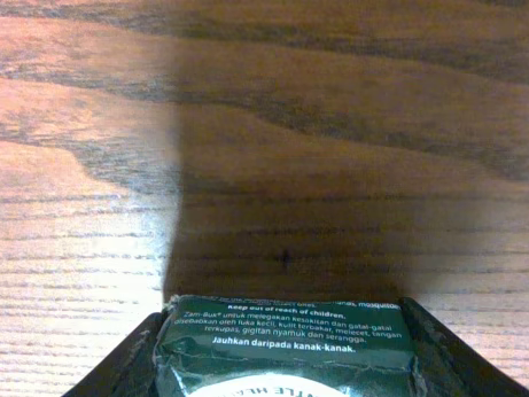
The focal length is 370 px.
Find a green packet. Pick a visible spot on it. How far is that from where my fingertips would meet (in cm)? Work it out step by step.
Where the fingertips would meet: at (271, 341), depth ≈ 9.5 cm
Green packet: at (264, 356), depth ≈ 7.3 cm
Ahead = object depth - fingertip depth = 7.3 - 9.5 = -2.2 cm
Right of the fingertips ≈ -0.1 cm
Down from the fingertips ≈ -0.5 cm
Distance = √(ahead² + right² + down²) = √((-2.2)² + (-0.1)² + (-0.5)²) = 2.3 cm
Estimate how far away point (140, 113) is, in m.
0.08
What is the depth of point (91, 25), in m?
0.08
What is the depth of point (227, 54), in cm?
7.7
